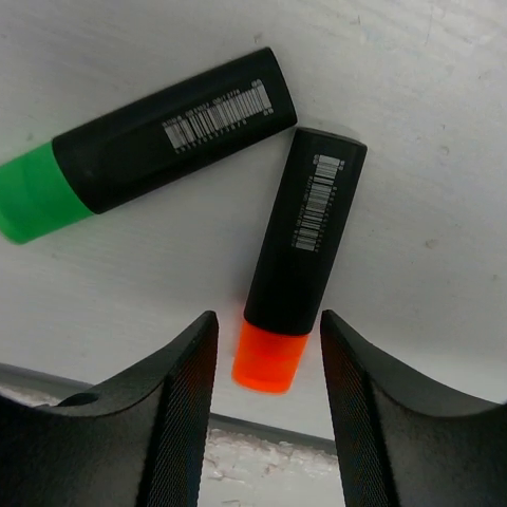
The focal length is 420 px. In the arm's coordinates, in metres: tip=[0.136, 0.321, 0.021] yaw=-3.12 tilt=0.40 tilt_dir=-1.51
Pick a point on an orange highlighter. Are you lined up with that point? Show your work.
Orange highlighter: at (303, 248)
Spot straight below the gripper: (269, 307)
Error right in the image ≈ 0.012 m
Error up in the image ≈ 0.024 m
Image right, in the arm's axes = (cos(yaw), sin(yaw)) = (cos(-3.12), sin(-3.12)) = (-1.000, -0.022)
Image up, in the arm's axes = (-sin(yaw), cos(yaw)) = (0.022, -1.000)
Move = error right × image right + error up × image up = 0.012 × (-1.000, -0.022) + 0.024 × (0.022, -1.000) = (-0.011, -0.024) m
Goal = tip + move = (0.136, 0.321) + (-0.011, -0.024) = (0.125, 0.297) m
Length of the move = √((-0.011)² + (-0.024)²) = 0.026 m
Lined up (within 0.02 m)? 0.026 ≥ 0.02, so no
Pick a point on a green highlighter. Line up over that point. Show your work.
Green highlighter: at (139, 149)
Spot straight below the gripper: (269, 307)
Error right in the image ≈ -0.038 m
Error up in the image ≈ 0.058 m
Image right, in the arm's axes = (cos(yaw), sin(yaw)) = (cos(-3.12), sin(-3.12)) = (-1.000, -0.022)
Image up, in the arm's axes = (-sin(yaw), cos(yaw)) = (0.022, -1.000)
Move = error right × image right + error up × image up = -0.038 × (-1.000, -0.022) + 0.058 × (0.022, -1.000) = (0.039, -0.057) m
Goal = tip + move = (0.136, 0.321) + (0.039, -0.057) = (0.175, 0.264) m
Length of the move = √(0.039² + (-0.057)²) = 0.069 m
Lined up already (within 0.02 m)? 0.069 ≥ 0.02, so no
